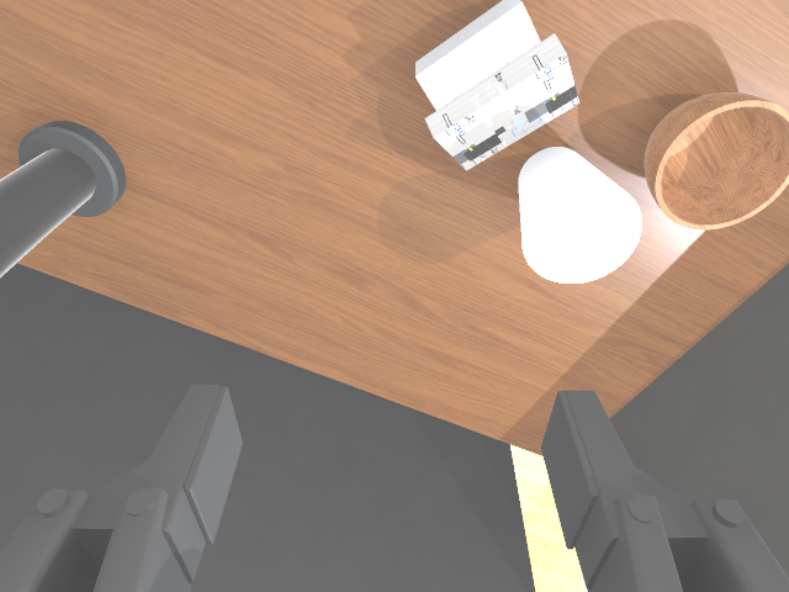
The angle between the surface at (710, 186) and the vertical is 22 degrees.
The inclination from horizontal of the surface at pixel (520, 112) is 43 degrees.
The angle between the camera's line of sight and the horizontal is 54 degrees.
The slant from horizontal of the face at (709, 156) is 0 degrees.
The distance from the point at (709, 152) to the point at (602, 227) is 4.9 inches.
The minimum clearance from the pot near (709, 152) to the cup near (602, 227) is 1.2 inches.
